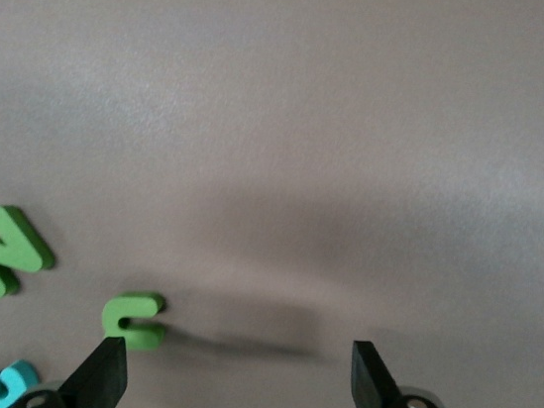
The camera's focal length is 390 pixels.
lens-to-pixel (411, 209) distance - 16 centimeters
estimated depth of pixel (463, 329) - 17 centimeters
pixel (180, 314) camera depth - 17 centimeters
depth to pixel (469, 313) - 17 centimeters
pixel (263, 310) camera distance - 17 centimeters
